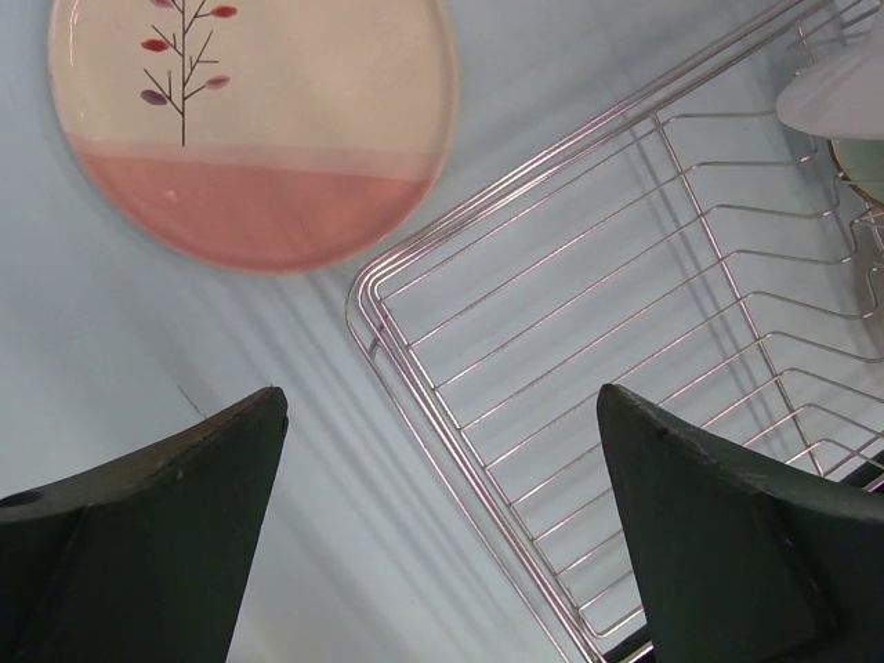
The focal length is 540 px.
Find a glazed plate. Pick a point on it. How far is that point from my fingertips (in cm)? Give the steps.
Where the fingertips would meet: at (440, 400), depth ≈ 14.9 cm
Glazed plate: at (268, 134), depth ≈ 29.6 cm
Ahead = object depth - fingertip depth = 29.6 - 14.9 = 14.7 cm
Right of the fingertips ≈ -9.6 cm
Down from the fingertips ≈ -12.9 cm
Distance = √(ahead² + right² + down²) = √(14.7² + (-9.6)² + (-12.9)²) = 21.8 cm
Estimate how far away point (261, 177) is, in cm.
29.9
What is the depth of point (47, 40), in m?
0.270
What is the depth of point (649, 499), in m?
0.112
